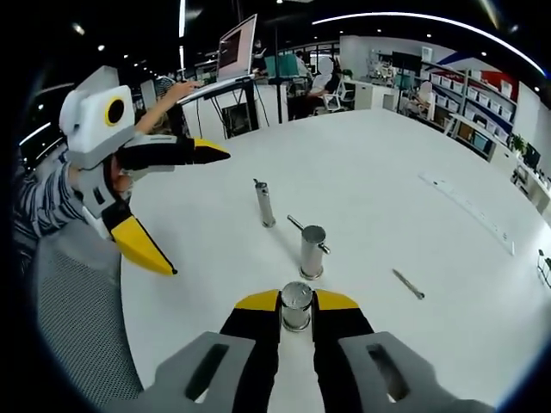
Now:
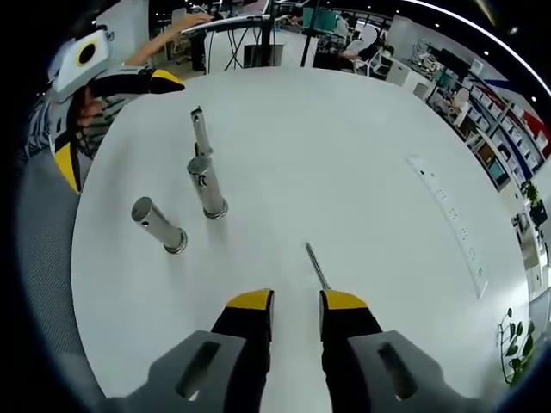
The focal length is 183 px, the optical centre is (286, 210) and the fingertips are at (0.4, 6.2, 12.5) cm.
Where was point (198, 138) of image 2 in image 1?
[261, 209]
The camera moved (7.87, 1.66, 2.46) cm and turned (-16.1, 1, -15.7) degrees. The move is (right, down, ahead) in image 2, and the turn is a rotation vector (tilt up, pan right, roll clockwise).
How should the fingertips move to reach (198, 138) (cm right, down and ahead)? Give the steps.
Match in image 1: (261, 209)
Lens distortion: too large to triangulate
Depth ≈ 18.1 cm
Right of the camera ≈ -10.2 cm
Down from the camera ≈ -8.3 cm
Offset = (right, down, depth) - fingertips = (-10.2, -8.3, 18.1) - (0.4, 6.2, 12.5) = (-10.6, -14.5, 5.6) cm
Is that point where the fingertips would close? no
